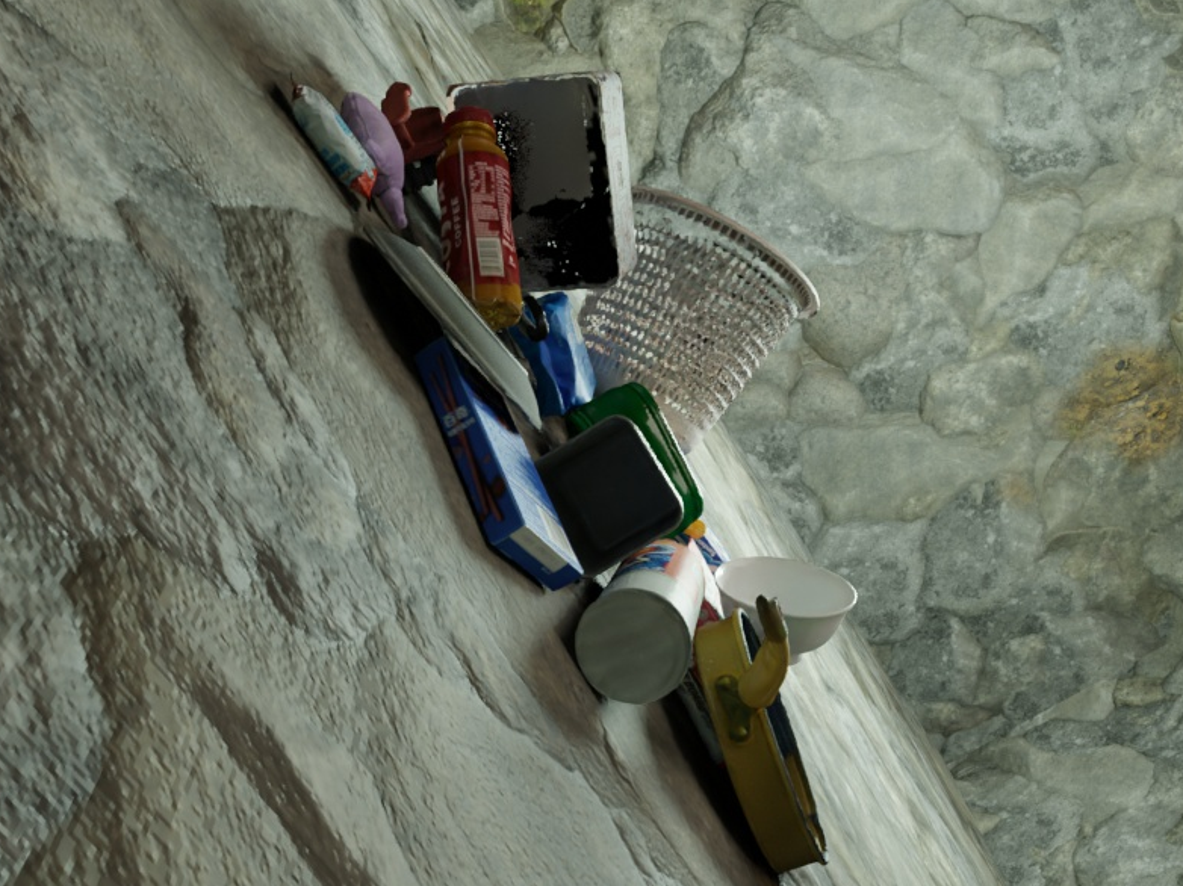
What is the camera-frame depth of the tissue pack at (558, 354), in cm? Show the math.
Opposite edges: (527, 297), (572, 410)
Actual span across the line of sight ≈ 10.4 cm
Span in pixels = √((572 − 527)² + (410 − 297)²) = 122 px
Focal length ≈ 1390 px
Depth = focal length × actual span ÷ span in pixels = 1390 × 10.4 ÷ 122 = 118.5 cm
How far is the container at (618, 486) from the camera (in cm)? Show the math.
Opposite edges: (570, 438), (634, 553)
Actual span across the line of sight ≈ 9.5 cm
Span in pixels = √((634 − 570)² + (553 − 438)²) = 132 px
Depth = focal length × actual span ÷ span in pixels = 1390 × 9.5 ÷ 132 = 100.0 cm
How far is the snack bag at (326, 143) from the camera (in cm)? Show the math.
Opposite edges: (293, 85), (371, 198)
Actual span across the line of sight ≈ 9.5 cm
Span in pixels = √((371 − 293)² + (198 − 85)²) = 137 px
Depth = focal length × actual span ÷ span in pixels = 1390 × 9.5 ÷ 137 = 96.4 cm
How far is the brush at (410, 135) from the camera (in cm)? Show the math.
Opposite edges: (397, 81), (426, 185)
Actual span across the line of sight ≈ 9.0 cm
Span in pixels = √((426 − 397)² + (185 − 81)²) = 108 px
Depth = focal length × actual span ÷ span in pixels = 1390 × 9.0 ÷ 108 = 115.8 cm
